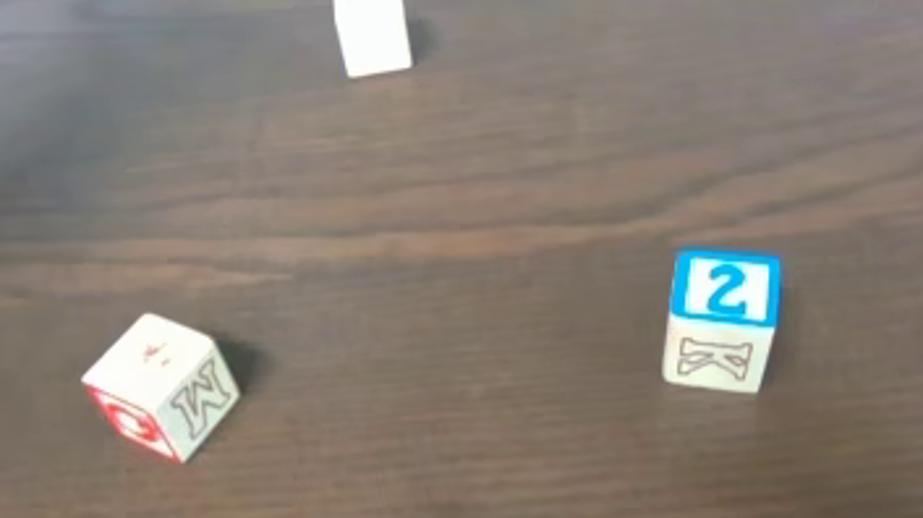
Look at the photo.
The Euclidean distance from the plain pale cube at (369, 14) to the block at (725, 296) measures 0.233 meters.
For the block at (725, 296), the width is 0.029 meters.
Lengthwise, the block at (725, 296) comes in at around 0.041 meters.
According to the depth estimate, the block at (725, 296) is 0.245 meters from the camera.
